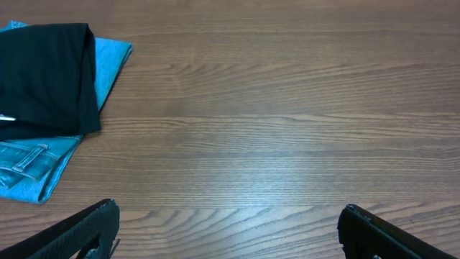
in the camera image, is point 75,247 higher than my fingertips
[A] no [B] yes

A

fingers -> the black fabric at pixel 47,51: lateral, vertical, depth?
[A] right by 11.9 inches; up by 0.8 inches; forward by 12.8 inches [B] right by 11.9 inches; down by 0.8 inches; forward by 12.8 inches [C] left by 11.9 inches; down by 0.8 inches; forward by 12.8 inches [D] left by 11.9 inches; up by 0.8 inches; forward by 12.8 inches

D

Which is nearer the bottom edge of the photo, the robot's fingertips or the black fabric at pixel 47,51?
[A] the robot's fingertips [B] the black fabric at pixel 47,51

A

